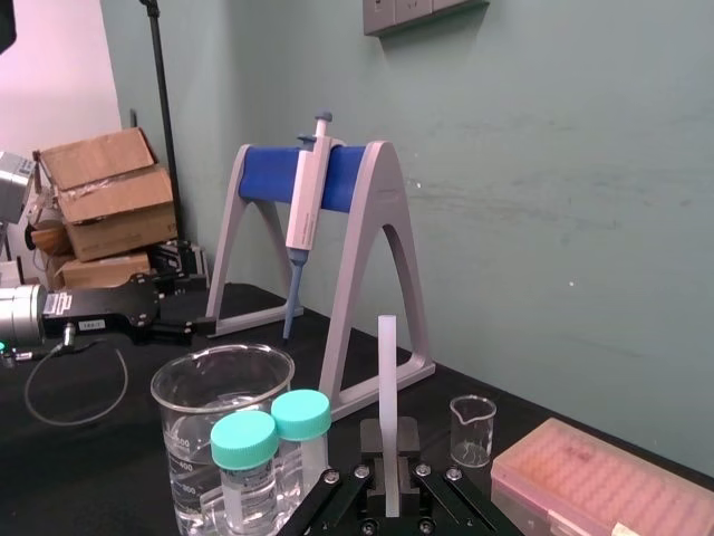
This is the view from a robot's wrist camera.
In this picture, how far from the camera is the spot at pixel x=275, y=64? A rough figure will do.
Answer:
1.15 m.
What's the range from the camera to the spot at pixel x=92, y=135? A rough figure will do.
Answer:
2.24 m.
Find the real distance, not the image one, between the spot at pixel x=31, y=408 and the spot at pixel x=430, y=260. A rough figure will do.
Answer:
0.67 m.
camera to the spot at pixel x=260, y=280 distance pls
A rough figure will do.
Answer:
1.50 m.
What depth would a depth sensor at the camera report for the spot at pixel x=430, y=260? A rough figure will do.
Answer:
0.89 m.
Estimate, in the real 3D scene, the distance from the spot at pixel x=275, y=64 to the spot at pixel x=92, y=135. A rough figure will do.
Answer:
1.60 m.
